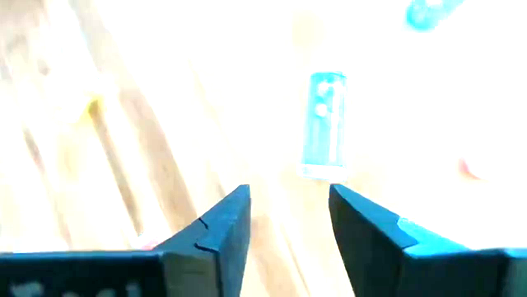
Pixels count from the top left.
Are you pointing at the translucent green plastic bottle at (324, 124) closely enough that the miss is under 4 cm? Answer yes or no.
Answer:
yes
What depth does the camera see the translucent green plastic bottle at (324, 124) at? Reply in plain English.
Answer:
Approximately 17.4 cm.
